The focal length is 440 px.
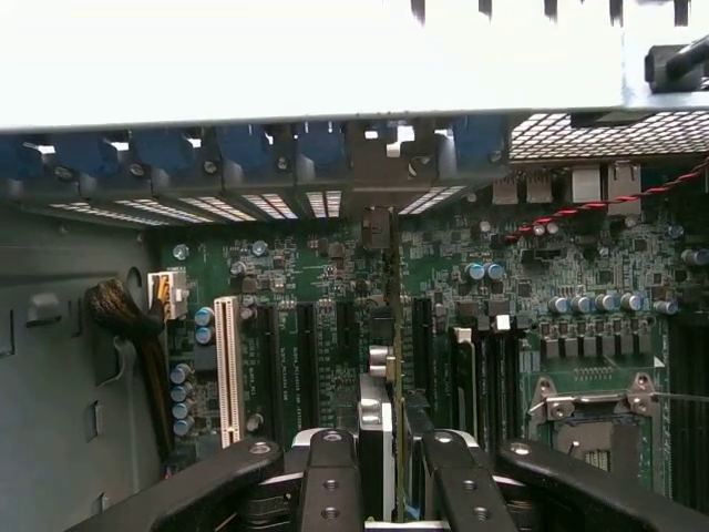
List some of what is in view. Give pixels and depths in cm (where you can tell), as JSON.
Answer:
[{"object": "gpu", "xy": [393, 331]}, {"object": "motherboard", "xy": [554, 277], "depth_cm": 23.8}, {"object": "processor socket", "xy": [587, 410], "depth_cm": 23.8}]

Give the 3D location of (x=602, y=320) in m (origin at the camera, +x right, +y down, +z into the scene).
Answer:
(0.137, 0.027, 0.239)

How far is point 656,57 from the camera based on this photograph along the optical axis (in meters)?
0.085

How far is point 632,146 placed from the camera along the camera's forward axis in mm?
186

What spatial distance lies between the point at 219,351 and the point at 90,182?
0.385 feet

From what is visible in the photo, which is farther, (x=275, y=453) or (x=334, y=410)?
(x=334, y=410)

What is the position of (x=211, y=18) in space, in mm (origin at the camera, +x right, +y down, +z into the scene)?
(-26, -46, 79)

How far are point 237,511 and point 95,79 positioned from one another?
90mm

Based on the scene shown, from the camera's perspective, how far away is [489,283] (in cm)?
23.7

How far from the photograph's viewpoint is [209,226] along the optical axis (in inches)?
9.07

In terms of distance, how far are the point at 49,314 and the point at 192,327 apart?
8.6cm

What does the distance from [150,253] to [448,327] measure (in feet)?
0.537

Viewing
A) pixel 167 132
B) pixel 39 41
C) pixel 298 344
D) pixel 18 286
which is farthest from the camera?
pixel 298 344

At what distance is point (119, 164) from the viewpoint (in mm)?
119

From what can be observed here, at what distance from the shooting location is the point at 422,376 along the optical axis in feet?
0.764

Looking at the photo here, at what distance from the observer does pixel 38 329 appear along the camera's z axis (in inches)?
5.65

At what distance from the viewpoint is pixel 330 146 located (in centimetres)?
11.4

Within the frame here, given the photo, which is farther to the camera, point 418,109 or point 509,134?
point 509,134
